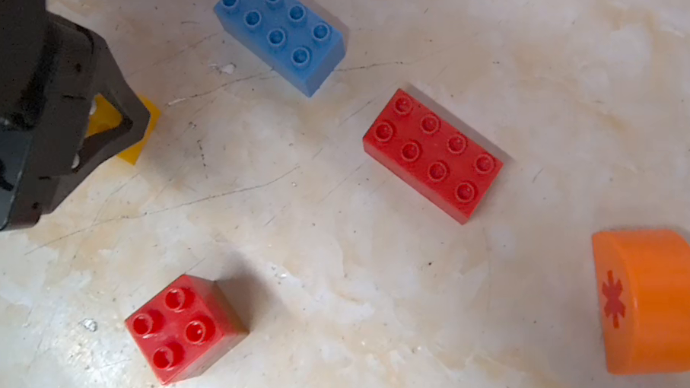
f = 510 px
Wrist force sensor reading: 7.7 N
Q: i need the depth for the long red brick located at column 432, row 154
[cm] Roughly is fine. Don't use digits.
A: Twenty-five centimetres
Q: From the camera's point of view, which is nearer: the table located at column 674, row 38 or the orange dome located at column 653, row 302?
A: The orange dome
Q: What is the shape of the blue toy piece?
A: The blue toy piece is a rectangular block with round studs on top.
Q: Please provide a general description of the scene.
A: Several brightly coloured toy pieces, including red and blue studded bricks and an orange piece with a red mark, lie on a pale, marbled surface. A black gripper part is visible at the left edge, with a yellow object partly hidden behind it.
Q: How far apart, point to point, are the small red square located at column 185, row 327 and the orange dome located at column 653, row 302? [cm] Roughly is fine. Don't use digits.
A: Twenty centimetres
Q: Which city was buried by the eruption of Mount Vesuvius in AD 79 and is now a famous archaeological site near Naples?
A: The city was Pompeii.
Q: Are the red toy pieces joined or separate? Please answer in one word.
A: Separate
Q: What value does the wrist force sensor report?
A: It reports 7.7 N.
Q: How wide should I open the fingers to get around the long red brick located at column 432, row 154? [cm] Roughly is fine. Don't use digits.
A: Four centimetres
